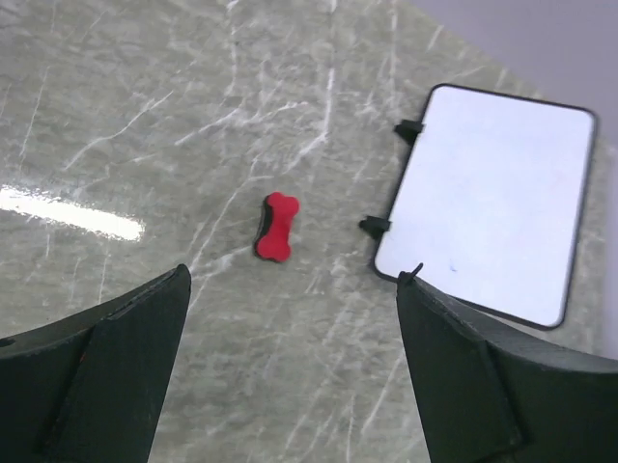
Along the camera's viewing axis, the point at <294, 285> is 43.0 cm out.
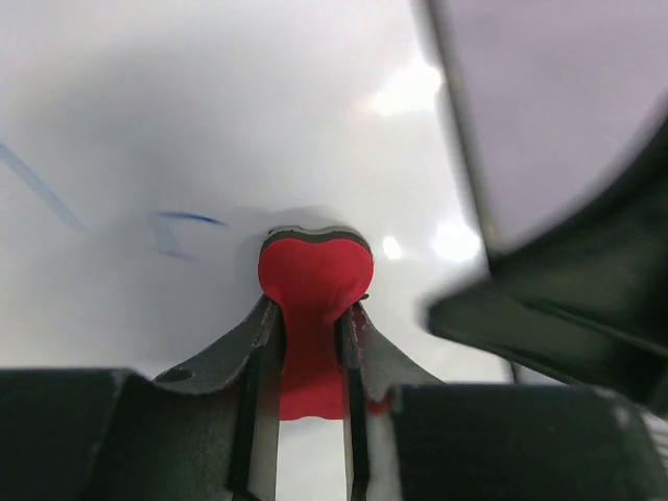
Along the camera's viewing axis, the point at <453, 362> is 20.8 cm out.
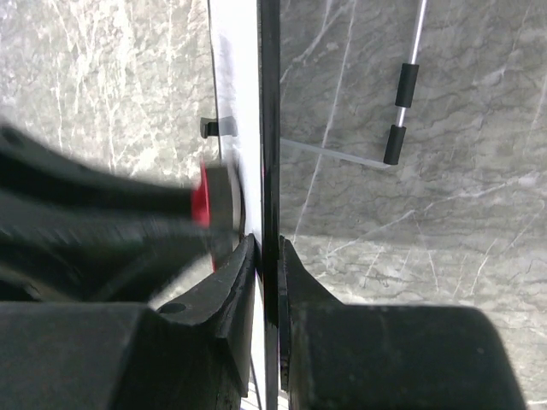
Along the camera's viewing axis, the point at <19, 244> is 14.5 cm out.
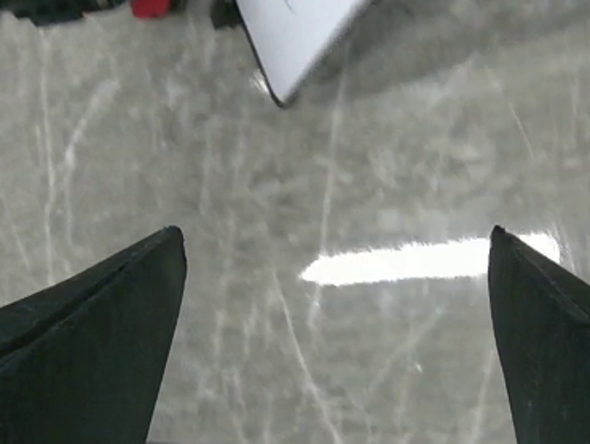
Along the camera's viewing axis, the point at <281, 400> is 49.0 cm out.
